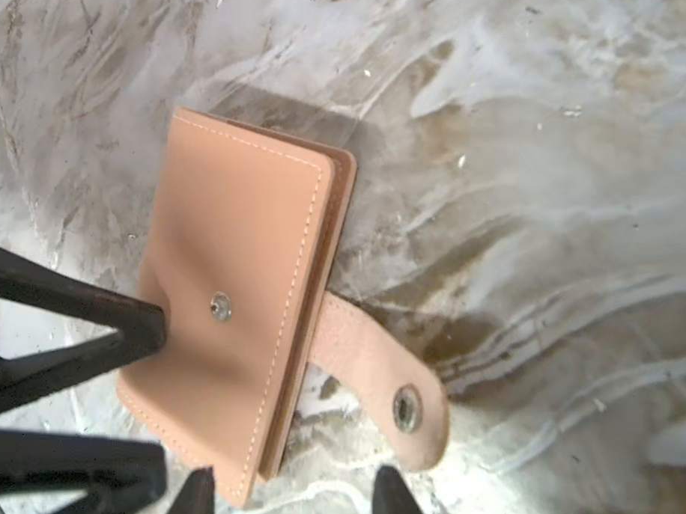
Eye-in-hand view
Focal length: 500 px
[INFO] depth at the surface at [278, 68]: 17.0 centimetres.
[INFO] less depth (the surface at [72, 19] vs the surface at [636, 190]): The surface at [636, 190].
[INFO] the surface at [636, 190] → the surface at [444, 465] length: 7.9 centimetres.
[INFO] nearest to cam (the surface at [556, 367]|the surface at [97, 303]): The surface at [556, 367].
